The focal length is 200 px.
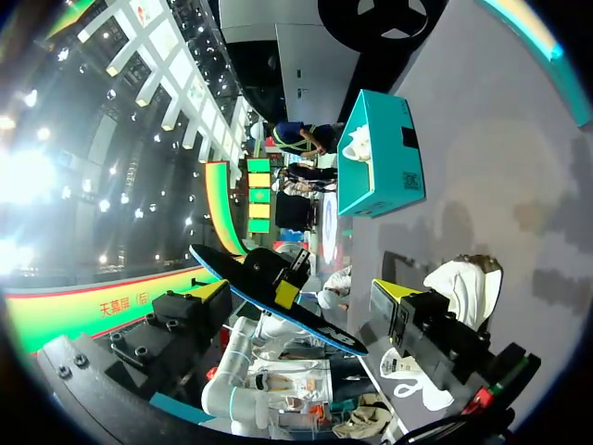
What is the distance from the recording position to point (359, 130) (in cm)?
57.4

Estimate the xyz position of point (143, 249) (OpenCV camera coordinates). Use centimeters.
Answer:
(-473.6, 109.7, 441.3)

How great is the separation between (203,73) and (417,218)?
25.402 feet

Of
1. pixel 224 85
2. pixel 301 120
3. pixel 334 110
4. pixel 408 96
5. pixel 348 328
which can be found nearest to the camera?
pixel 408 96

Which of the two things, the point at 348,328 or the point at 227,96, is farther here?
the point at 227,96

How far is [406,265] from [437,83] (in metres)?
0.465

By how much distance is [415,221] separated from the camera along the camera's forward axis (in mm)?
437

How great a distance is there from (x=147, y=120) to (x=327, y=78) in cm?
522.0

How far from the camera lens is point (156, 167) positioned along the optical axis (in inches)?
182.83

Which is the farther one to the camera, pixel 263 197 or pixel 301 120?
pixel 263 197

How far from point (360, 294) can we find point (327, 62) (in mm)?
2027

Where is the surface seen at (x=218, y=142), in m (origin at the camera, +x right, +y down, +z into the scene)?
(-3.272, -2.804, 6.921)

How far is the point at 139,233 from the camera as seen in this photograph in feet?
14.095

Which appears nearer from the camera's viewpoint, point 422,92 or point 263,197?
point 422,92

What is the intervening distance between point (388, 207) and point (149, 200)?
6.275m

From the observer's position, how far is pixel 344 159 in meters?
0.785

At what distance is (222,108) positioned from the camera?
6.586 metres

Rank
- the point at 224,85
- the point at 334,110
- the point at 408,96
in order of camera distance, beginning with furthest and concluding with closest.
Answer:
the point at 224,85 → the point at 334,110 → the point at 408,96

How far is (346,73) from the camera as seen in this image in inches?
66.17

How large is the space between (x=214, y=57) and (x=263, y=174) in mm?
5174

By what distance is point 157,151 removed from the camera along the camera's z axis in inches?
180.19

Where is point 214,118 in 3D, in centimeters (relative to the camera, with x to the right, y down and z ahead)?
(-333.4, -366.3, 641.3)

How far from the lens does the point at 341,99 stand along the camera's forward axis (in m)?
2.237
